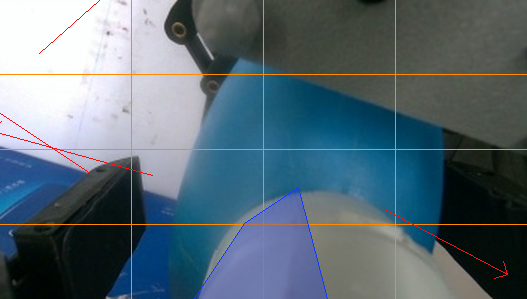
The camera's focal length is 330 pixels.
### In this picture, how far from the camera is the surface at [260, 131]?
7 cm.

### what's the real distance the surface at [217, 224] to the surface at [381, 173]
4 cm.

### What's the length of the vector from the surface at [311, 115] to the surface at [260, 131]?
1 cm.

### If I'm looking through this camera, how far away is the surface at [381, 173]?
7 cm.

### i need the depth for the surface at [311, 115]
7 cm.

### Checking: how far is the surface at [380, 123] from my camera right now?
7 cm.

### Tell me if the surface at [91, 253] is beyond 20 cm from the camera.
No.

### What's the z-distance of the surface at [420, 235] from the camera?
7 cm.

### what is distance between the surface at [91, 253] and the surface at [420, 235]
8 cm.

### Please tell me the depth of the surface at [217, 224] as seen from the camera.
7 cm.

